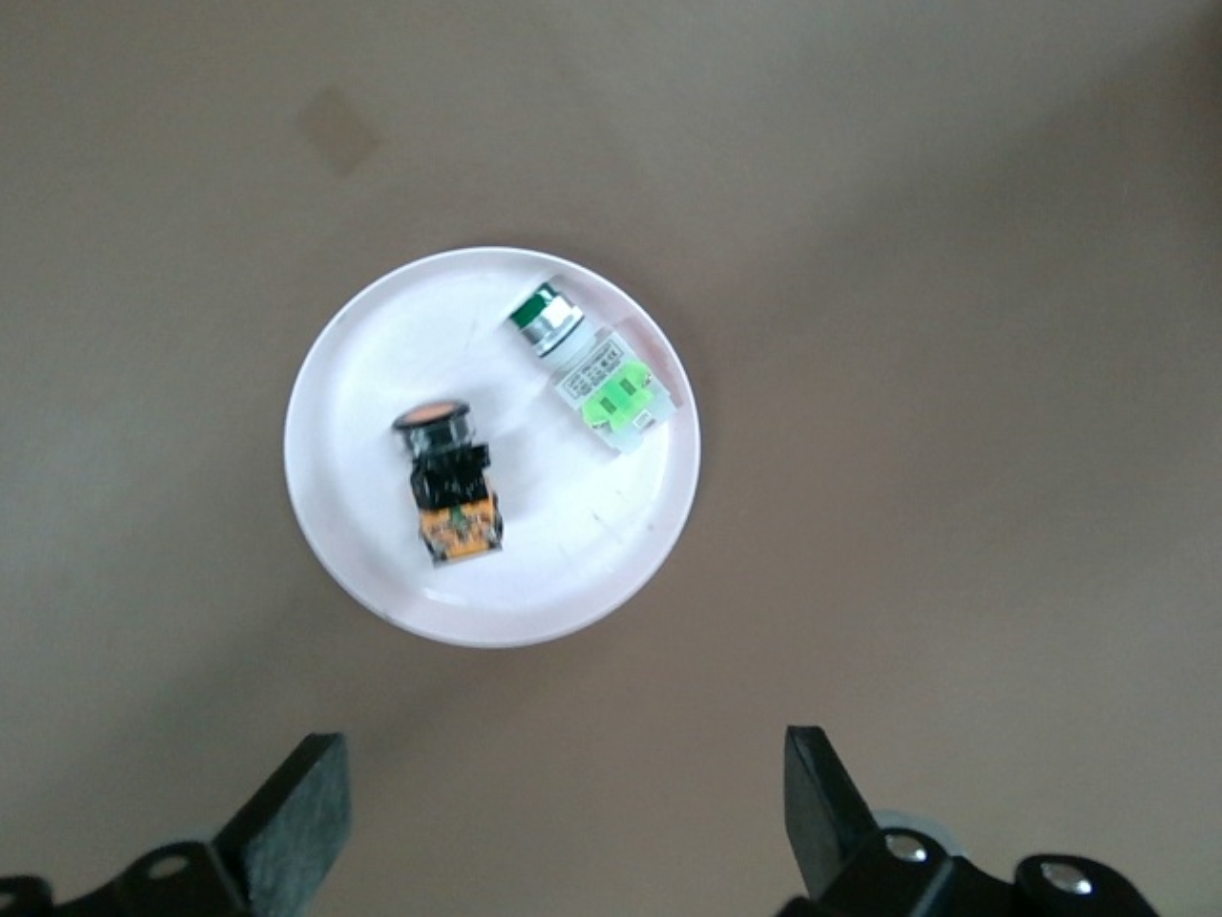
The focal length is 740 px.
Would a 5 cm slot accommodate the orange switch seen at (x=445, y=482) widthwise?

yes

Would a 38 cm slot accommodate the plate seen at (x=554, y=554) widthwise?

yes

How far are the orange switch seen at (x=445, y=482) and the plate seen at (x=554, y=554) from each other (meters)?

My estimate is 0.073 m.

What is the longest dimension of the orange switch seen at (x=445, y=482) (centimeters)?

Somewhere around 7.0 cm.

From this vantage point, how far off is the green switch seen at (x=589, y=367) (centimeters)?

Maybe 31.7 cm.

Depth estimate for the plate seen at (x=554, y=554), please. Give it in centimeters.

About 36.7 cm from the camera.

